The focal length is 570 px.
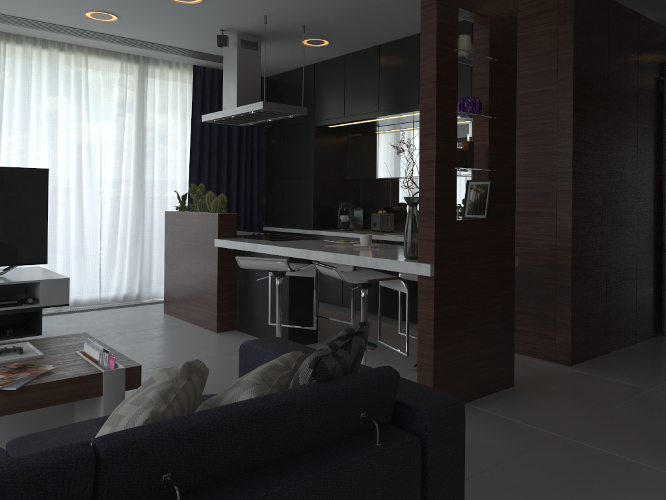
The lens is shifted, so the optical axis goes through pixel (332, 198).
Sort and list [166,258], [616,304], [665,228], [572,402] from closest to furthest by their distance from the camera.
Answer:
[572,402] → [616,304] → [665,228] → [166,258]

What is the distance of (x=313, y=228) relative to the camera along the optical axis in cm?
616

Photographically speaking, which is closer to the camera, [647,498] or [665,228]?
[647,498]

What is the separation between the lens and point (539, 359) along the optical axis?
155 inches

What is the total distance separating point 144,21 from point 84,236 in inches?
87.0

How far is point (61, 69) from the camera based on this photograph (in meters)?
5.55

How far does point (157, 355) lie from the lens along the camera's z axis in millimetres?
3940

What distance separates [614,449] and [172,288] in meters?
3.88

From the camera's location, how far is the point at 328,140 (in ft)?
20.6

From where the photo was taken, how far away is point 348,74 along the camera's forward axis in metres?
5.74

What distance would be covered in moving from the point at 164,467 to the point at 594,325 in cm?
356

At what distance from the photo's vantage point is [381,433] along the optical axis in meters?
1.56

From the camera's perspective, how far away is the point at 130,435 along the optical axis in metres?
1.13

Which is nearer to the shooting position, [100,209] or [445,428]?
[445,428]

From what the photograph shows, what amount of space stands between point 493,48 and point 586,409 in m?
2.00

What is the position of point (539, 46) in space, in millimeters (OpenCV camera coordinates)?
(1431, -1053, 3981)

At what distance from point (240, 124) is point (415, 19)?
1.92 metres

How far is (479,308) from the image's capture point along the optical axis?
315 cm

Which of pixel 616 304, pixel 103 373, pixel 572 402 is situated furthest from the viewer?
pixel 616 304

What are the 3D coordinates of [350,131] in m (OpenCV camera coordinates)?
(0.19, -0.75, 6.43)

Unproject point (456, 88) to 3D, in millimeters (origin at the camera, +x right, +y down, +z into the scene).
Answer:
(650, -576, 3014)

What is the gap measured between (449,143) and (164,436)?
7.18 ft

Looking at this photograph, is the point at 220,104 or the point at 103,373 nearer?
the point at 103,373
